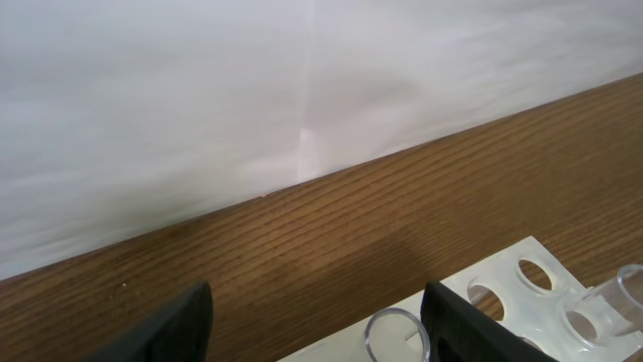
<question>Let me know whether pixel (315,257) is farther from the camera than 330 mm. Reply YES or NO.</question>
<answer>NO</answer>
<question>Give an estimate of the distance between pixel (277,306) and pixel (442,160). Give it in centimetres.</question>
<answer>21.5 cm</answer>
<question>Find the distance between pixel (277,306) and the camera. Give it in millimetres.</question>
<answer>216 mm</answer>
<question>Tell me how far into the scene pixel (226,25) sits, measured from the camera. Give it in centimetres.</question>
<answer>17.0 cm</answer>
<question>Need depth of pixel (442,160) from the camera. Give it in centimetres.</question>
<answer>32.6 cm</answer>
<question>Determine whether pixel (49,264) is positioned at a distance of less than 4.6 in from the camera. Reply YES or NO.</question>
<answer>NO</answer>
